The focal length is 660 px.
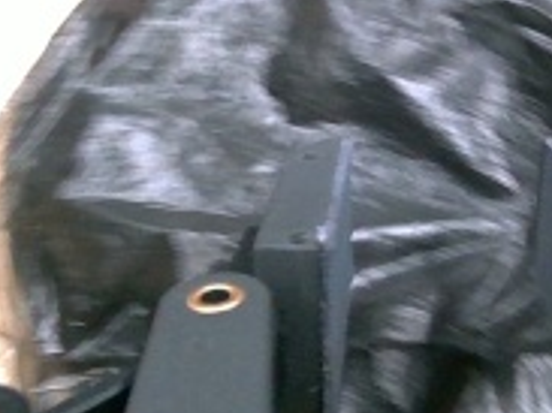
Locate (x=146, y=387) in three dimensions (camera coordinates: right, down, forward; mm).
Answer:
(-11, 16, 62)

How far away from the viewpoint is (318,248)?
77mm

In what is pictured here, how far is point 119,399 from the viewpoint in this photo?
0.07 metres

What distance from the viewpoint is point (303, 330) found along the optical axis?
79 millimetres

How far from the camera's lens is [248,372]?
0.204 feet

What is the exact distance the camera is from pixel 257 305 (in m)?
0.07

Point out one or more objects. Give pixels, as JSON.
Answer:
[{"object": "black trash bag", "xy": [384, 43]}]

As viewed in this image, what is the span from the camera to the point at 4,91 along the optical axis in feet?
1.39

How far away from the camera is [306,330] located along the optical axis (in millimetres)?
79

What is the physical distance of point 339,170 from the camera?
9.7 cm
